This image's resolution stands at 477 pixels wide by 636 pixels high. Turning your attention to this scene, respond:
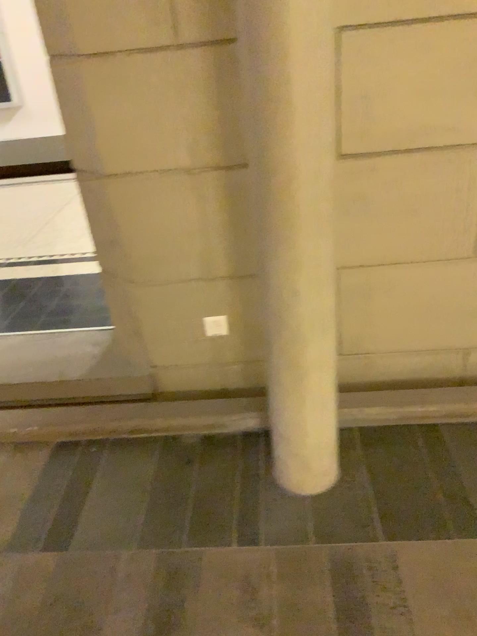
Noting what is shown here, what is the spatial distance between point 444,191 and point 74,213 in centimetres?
354

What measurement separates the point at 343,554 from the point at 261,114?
121 centimetres

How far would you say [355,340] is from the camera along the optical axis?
6.99 feet

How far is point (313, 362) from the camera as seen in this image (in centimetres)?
149

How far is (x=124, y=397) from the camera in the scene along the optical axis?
2273mm

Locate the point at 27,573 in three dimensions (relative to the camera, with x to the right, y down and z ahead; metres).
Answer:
(-0.62, 0.78, 1.57)

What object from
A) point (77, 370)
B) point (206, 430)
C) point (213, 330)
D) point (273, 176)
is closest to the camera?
point (273, 176)

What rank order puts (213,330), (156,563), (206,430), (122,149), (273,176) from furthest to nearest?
(213,330) → (206,430) → (122,149) → (156,563) → (273,176)

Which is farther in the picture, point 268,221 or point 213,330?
point 213,330

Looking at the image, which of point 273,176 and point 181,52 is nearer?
point 273,176

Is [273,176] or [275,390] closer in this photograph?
[273,176]

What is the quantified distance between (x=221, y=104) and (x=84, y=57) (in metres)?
0.46

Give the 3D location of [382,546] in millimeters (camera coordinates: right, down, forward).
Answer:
(418, 678, 1521)

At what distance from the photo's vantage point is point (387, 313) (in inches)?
80.7

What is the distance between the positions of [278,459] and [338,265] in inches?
27.0

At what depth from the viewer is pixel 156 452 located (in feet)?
6.45

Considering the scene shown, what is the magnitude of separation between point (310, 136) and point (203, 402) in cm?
129

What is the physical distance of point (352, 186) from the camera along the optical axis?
1821 millimetres

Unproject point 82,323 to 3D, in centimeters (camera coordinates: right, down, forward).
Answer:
(-88, 7, 298)

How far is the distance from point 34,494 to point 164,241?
1.00 metres

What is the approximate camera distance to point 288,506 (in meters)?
1.68

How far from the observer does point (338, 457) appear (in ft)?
5.93

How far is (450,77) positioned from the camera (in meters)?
1.62
